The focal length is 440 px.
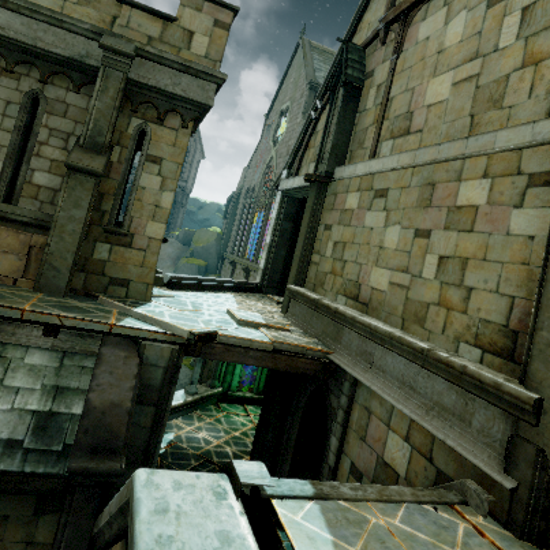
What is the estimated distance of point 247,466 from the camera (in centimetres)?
425

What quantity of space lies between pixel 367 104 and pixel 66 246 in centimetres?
803

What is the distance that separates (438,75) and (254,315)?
6384 millimetres

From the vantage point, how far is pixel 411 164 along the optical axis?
825 cm

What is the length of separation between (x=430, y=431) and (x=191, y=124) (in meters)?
7.12

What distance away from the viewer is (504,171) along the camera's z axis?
6005 mm

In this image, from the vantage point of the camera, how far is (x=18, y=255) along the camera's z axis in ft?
26.6

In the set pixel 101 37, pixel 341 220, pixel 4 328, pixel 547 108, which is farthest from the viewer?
pixel 341 220

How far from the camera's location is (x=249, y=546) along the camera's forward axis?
345cm

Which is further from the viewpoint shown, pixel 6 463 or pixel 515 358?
pixel 6 463

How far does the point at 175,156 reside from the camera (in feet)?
29.4

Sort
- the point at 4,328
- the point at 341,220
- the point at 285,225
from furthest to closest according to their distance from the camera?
the point at 285,225 → the point at 341,220 → the point at 4,328

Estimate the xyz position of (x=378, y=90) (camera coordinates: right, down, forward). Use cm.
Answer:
(267, -475, 1062)

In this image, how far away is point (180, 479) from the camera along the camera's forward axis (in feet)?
13.4

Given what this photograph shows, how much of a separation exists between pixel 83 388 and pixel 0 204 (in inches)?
151

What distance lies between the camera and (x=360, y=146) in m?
11.0

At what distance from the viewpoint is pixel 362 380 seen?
7.44 metres

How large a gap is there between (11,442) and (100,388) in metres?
1.23

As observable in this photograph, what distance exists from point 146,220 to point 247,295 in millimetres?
6021

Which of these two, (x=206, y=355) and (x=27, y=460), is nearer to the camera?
(x=27, y=460)

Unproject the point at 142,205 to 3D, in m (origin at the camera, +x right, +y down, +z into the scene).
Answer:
(-2.72, -1.48, 8.91)

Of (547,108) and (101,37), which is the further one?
(101,37)

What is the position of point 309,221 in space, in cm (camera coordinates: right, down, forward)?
(94, -152, 1183)
